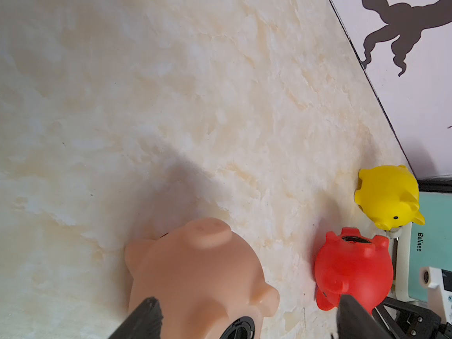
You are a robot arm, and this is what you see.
Q1. Is the glossy peach-pink plastic piggy bank @ (197, 268) positioned to the left or right of the gripper in this frame?
A1. left

Q2. can u tell if the red piggy bank @ (354, 262) is left or right of gripper
A2. right

Q3. How far forward is the red piggy bank @ (354, 262), measured from the fingertips along where the gripper points, in centimetres? Number only.
A3. 20.3

Q4. How far forward, along the gripper's axis, is the glossy peach-pink plastic piggy bank @ (197, 268) from the tips of the jaws, in centimetres? Number only.
A4. 6.2

